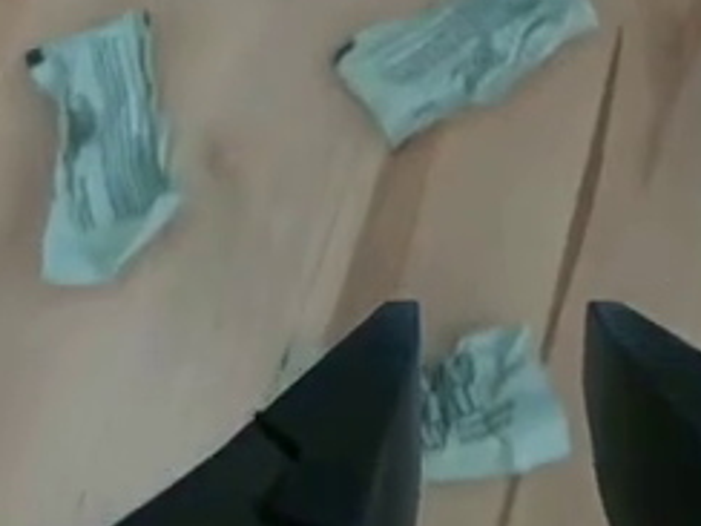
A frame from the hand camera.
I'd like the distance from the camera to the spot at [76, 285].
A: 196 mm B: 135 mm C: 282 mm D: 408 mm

A

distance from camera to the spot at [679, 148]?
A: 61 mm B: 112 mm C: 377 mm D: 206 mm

D

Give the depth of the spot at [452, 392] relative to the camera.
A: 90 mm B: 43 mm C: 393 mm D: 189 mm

D

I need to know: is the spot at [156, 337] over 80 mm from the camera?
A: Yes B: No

A

